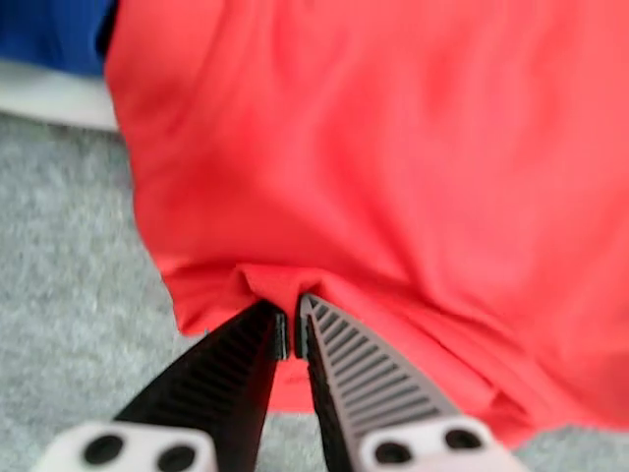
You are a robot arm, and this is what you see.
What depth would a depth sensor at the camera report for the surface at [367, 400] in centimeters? 8.2
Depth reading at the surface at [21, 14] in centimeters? 11.4
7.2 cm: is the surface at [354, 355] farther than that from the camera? Yep
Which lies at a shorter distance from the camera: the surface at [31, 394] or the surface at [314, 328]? surface at [314, 328]
